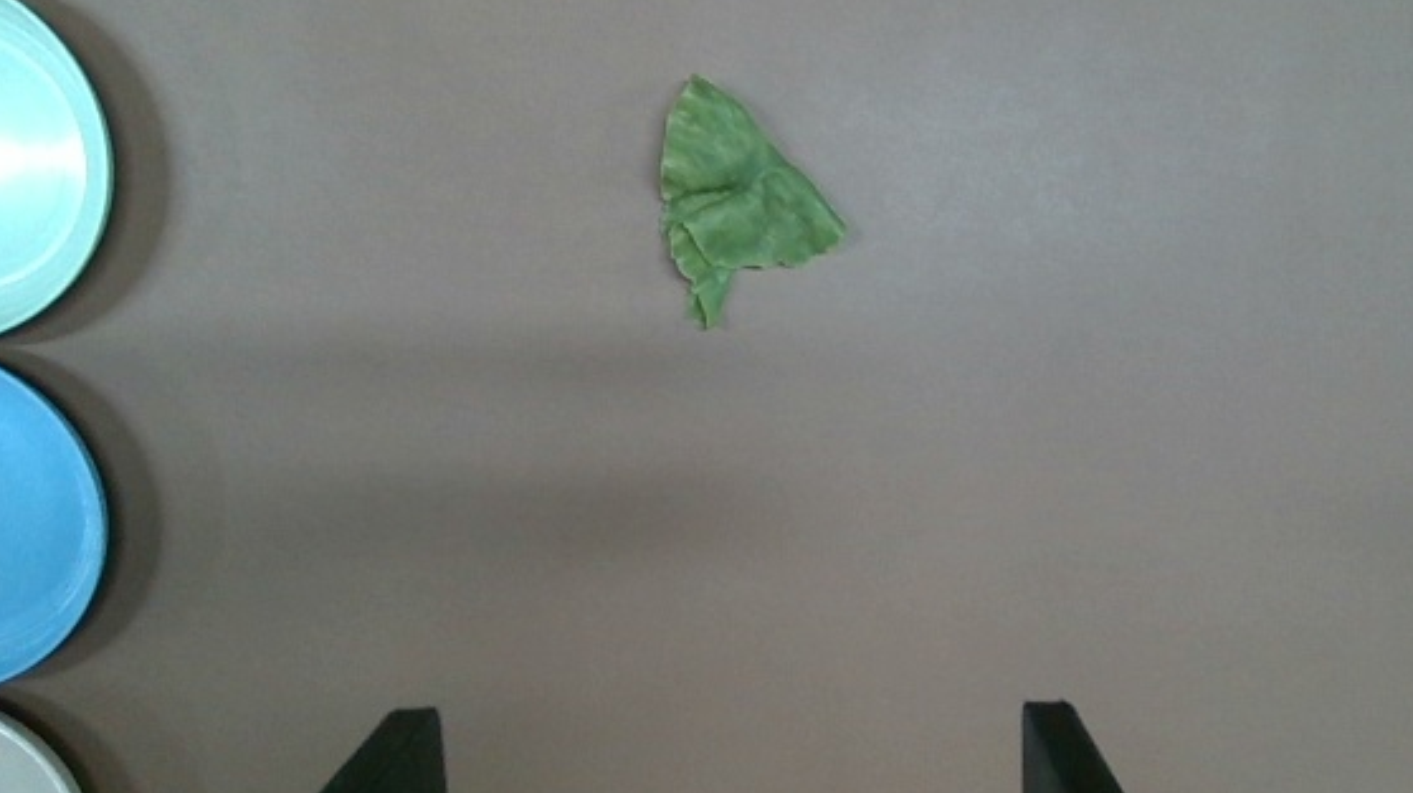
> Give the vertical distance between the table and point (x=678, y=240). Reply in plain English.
It's 1.6 cm up.
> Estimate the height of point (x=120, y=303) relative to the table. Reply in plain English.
It's 0.0 cm up.
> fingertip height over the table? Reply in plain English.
The drop is 39.4 cm.
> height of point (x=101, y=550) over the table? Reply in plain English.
It's 1.8 cm up.
